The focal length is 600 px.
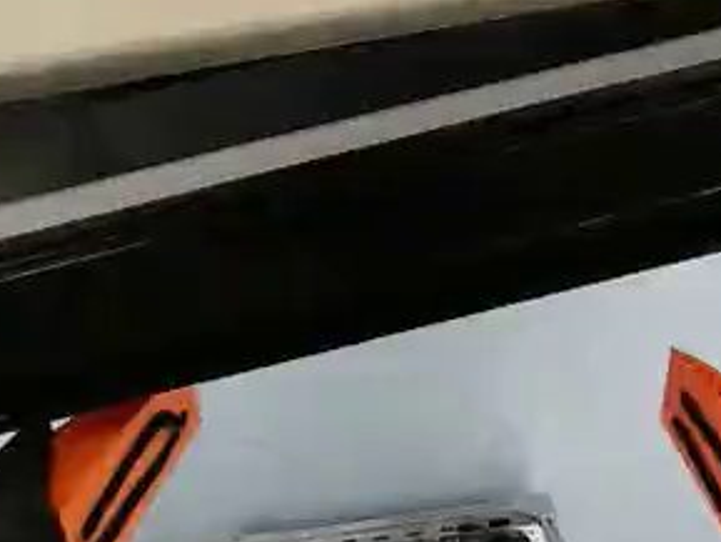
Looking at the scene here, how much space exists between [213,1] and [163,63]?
0.015 meters

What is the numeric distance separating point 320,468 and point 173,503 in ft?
0.791

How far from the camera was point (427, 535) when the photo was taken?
3.111ft

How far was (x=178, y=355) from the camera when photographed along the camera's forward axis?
5.26 inches

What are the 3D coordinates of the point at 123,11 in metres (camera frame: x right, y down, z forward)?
(-0.040, -0.045, 0.104)

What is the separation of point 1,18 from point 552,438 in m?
0.979

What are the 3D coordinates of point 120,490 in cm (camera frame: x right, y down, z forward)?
(-5.6, 5.2, 15.0)

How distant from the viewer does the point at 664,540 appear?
974 mm

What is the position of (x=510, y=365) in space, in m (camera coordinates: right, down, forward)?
(0.239, 0.150, 0.938)

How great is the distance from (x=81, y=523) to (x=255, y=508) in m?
0.945

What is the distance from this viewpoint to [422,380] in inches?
37.35

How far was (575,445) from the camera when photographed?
3.132ft

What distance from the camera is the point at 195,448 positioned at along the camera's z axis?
994 mm

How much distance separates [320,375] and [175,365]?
82.8 centimetres

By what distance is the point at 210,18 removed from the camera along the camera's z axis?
0.340 feet

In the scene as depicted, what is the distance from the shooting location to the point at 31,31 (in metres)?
0.106

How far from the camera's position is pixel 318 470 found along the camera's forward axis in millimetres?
992
